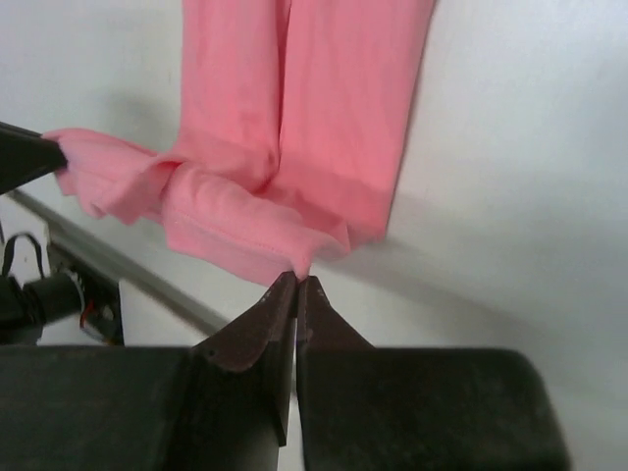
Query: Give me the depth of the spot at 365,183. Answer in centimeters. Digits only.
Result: 23.1
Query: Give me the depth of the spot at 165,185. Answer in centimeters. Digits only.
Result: 21.1
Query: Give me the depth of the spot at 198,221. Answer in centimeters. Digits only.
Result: 19.1
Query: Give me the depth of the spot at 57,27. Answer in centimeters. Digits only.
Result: 40.2
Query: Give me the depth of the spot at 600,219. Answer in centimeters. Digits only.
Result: 17.2
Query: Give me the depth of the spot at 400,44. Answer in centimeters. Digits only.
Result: 19.6
